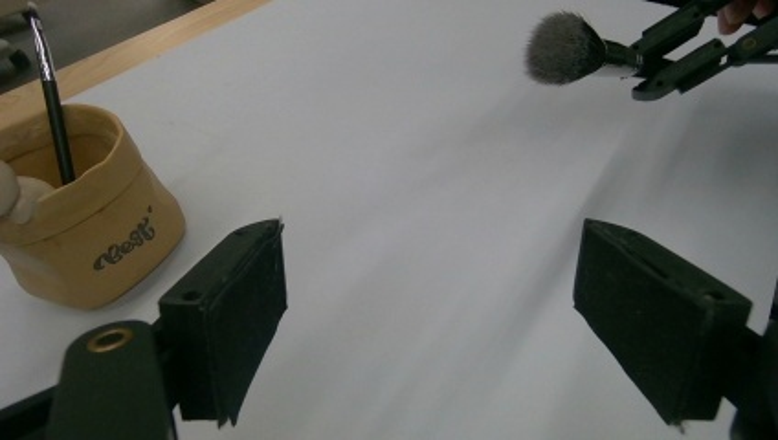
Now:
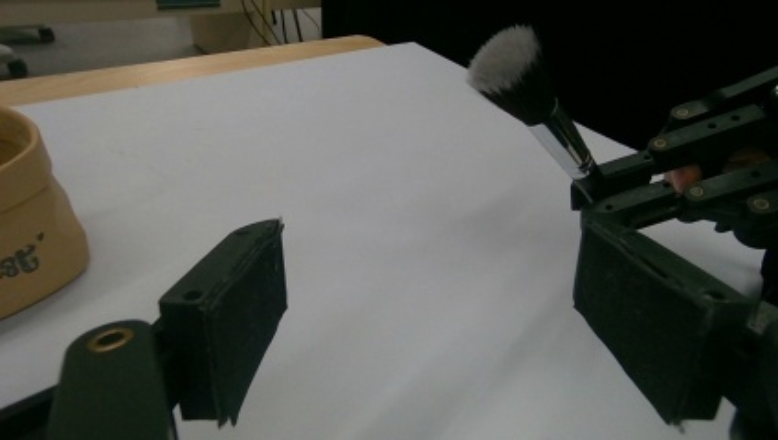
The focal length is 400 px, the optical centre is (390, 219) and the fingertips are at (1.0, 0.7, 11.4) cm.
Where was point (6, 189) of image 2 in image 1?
[117, 176]
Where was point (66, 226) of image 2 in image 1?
[163, 196]
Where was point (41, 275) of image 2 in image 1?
[158, 241]
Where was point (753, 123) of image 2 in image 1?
out of view
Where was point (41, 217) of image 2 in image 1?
[144, 193]
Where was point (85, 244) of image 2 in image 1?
[179, 209]
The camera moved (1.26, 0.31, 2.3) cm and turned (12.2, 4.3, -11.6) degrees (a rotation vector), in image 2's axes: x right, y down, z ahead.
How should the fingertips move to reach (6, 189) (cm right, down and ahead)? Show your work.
Same point in image 1: (117, 176)
Lens distortion: small
Without the rotation = (117, 176) rotated by (-12.2, -4.3, 11.6) degrees = (82, 201)
Shift in x = 82 - 6 = 76 px
Pixels from centre = 82 - 390 = -308 px
Depth = (focal length × move right - pixels from centre × move ahead) / shift = (400 × 1.26 - (-308) × 2.3) / 76 = (504 - (-708.4)) / 76 = 1212.4 / 76 = 16.0 cm
Right of the camera = (x - centre x) × depth / focal length = (6 - 390) × 16.0 / 400 = -15.4 cm
Down from the camera = (y - centre y) × depth / focal length = (189 - 219) × 16.0 / 400 = -1.2 cm
From the fingertips = (right, down, depth) - fingertips = (-15.4, -1.2, 16.0) - (1.0, 0.7, 11.4) = (-16.4, -1.9, 4.6) cm
Would the fingertips close on that exact spot? no
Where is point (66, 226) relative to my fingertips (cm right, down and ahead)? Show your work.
Same point in image 1: (163, 196)
Lens distortion: small
Without the rotation = (163, 196) rotated by (-12.2, -4.3, 11.6) degrees = (123, 231)
Shift in x = 123 - 66 = 57 px
Pixels from centre = 123 - 390 = -267 px
Depth = (focal length × move right - pixels from centre × move ahead) / shift = (400 × 1.26 - (-267) × 2.3) / 57 = (504 - (-614.1)) / 57 = 1118.1 / 57 = 19.6 cm
Right of the camera = (x - centre x) × depth / focal length = (66 - 390) × 19.6 / 400 = -15.9 cm
Down from the camera = (y - centre y) × depth / focal length = (226 - 219) × 19.6 / 400 = 0.3 cm
From the fingertips = (right, down, depth) - fingertips = (-15.9, 0.3, 19.6) - (1.0, 0.7, 11.4) = (-16.9, -0.4, 8.2) cm
Would the fingertips close on that exact spot? no
